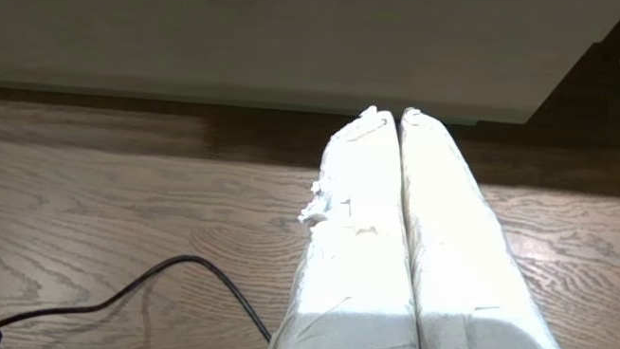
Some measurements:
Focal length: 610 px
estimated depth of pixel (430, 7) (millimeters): 557
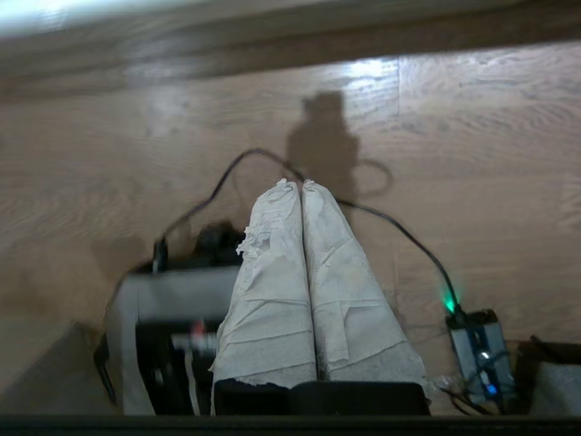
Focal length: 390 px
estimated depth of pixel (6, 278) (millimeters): 1081
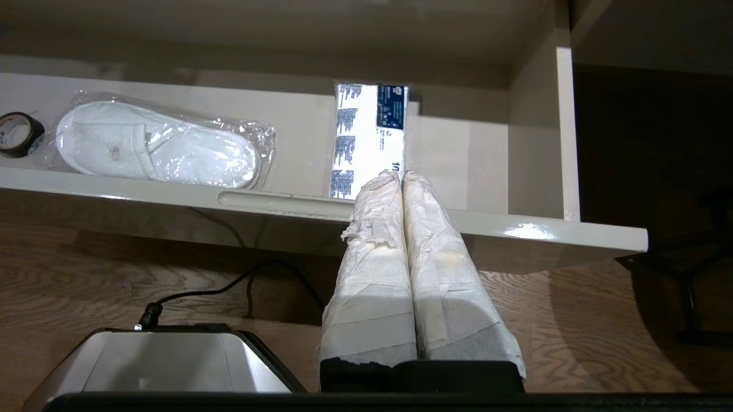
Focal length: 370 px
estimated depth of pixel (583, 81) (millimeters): 1003
